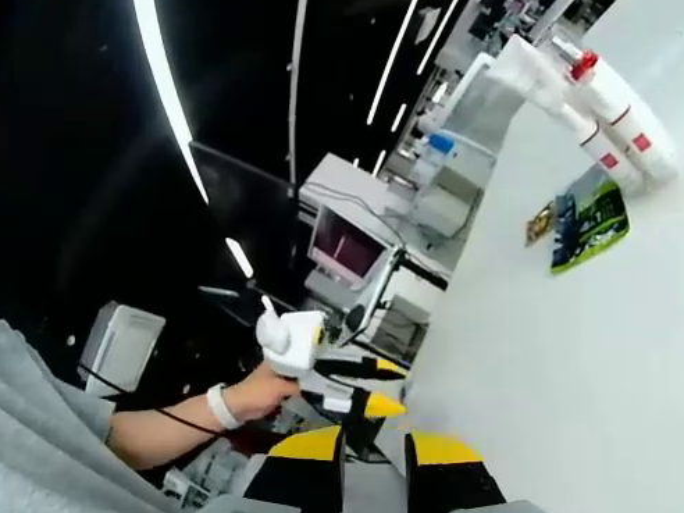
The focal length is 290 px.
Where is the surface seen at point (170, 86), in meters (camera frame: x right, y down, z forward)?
(-1.068, -1.075, 1.361)

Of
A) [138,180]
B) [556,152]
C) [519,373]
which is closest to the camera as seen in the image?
[519,373]

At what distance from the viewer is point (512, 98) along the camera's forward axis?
89.5cm

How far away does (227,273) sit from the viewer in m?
3.850

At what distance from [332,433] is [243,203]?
825mm

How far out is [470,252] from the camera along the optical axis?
60.1 centimetres

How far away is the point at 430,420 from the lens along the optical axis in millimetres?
347

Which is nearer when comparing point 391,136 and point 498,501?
point 498,501

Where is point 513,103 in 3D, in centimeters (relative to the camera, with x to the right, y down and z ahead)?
(64.8, -63.8, 90.9)

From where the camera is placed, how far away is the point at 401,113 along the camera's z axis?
574.7 cm

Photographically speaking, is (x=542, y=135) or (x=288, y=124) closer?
(x=542, y=135)

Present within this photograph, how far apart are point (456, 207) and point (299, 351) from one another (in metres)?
3.605

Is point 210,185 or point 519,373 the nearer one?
point 519,373

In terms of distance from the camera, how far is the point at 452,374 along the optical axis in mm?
371

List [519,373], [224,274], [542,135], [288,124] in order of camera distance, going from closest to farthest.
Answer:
[519,373]
[542,135]
[288,124]
[224,274]

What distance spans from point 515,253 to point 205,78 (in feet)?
8.452

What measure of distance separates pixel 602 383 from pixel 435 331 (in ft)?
1.338

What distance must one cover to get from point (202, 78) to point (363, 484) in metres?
2.686

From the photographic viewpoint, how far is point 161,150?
1.918 meters

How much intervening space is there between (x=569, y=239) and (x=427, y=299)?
5.901 feet

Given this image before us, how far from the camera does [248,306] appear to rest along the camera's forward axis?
1.611 meters

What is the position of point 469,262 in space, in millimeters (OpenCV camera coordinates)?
(264, 7, 574)

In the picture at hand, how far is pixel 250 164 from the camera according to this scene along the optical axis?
0.674m
